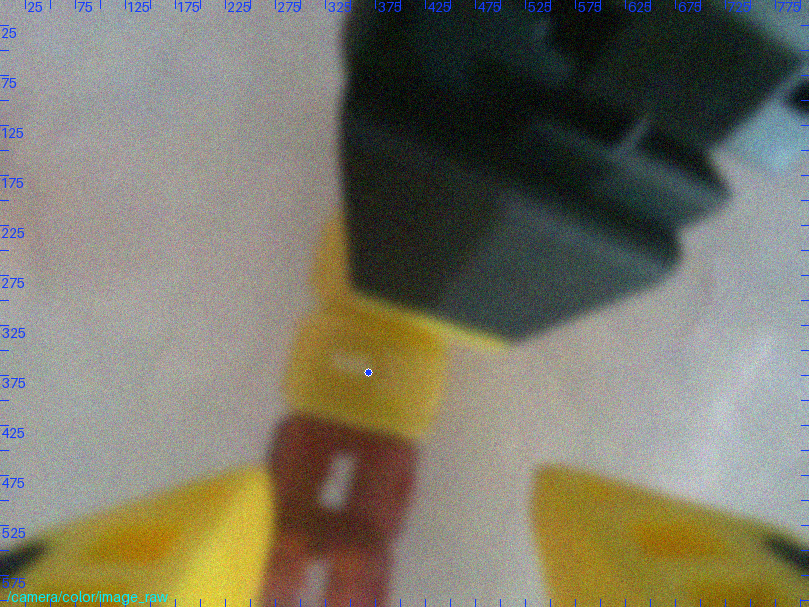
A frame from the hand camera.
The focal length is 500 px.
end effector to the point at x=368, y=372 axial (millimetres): 43
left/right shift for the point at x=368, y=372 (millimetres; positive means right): -8
